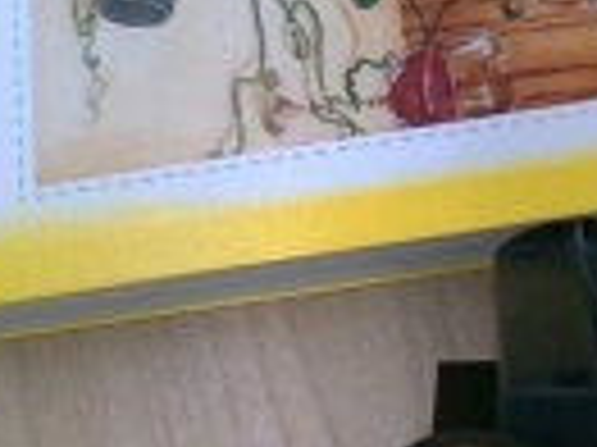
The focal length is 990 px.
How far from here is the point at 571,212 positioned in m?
0.096

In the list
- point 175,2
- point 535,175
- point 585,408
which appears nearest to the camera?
point 585,408

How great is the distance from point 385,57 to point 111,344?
0.046m

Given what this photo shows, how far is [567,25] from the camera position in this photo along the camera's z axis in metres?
0.115

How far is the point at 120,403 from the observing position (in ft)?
0.388

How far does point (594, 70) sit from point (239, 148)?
0.043m

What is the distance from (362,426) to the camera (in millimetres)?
111

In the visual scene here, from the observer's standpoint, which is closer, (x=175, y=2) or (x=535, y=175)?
(x=535, y=175)

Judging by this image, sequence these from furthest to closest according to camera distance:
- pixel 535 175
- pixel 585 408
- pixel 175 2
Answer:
pixel 175 2, pixel 535 175, pixel 585 408

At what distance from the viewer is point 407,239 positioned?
0.370 feet

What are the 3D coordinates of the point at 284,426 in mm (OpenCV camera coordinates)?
(-1, 23, 114)

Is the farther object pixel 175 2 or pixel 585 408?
pixel 175 2

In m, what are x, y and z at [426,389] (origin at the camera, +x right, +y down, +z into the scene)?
(0.014, 0.019, 0.110)

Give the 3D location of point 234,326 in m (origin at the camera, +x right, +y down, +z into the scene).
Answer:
(-0.007, 0.012, 0.118)

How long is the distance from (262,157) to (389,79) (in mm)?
18

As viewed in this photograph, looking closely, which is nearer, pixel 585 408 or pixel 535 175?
pixel 585 408

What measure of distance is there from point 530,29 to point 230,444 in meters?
0.059

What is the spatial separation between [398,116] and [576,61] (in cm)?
2.2

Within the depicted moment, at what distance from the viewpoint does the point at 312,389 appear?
11.4cm

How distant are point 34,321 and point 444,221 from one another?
4.9cm

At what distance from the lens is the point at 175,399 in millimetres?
117

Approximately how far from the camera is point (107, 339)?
0.121m

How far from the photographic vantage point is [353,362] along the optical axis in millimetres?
113
